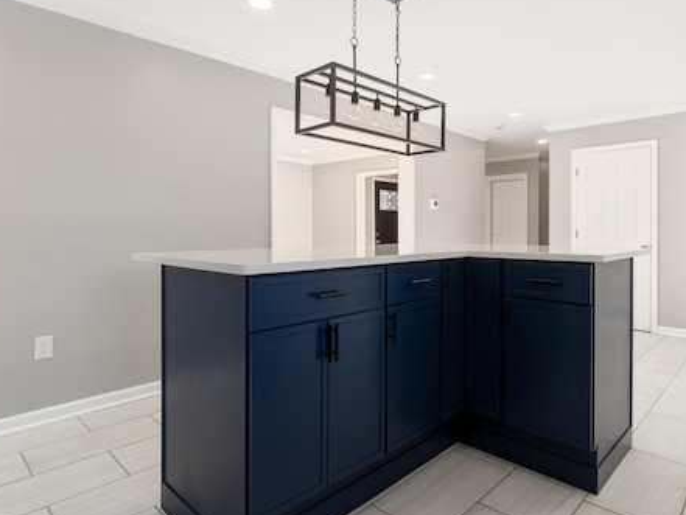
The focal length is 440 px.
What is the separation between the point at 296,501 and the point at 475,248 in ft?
4.66

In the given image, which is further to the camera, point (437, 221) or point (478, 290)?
point (437, 221)

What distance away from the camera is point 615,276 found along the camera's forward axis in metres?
1.93

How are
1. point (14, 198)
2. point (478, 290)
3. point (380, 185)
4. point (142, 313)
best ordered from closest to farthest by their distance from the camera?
point (478, 290), point (14, 198), point (142, 313), point (380, 185)

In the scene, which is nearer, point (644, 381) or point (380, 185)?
point (644, 381)

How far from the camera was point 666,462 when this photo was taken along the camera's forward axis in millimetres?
1960

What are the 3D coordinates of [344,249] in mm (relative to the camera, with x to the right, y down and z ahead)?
(13, -39, 1935)

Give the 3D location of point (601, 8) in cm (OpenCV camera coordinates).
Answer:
(152, -146, 238)

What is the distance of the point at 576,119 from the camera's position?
15.7ft

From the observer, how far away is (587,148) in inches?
190

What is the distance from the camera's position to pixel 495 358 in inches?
80.0

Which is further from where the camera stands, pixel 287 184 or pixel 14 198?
pixel 287 184

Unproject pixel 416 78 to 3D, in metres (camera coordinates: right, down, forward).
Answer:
(0.65, -1.57, 3.72)

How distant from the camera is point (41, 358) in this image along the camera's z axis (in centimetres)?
260

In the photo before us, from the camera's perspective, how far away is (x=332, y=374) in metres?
1.57

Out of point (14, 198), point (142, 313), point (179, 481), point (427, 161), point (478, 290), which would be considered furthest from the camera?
point (427, 161)

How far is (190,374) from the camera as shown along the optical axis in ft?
5.31

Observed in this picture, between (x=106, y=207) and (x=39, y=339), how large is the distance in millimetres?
811

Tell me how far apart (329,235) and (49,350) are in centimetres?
541

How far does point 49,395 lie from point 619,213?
17.2 ft

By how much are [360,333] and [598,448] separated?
111cm

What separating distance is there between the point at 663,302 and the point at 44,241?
17.5 ft

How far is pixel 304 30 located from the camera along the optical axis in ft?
9.28
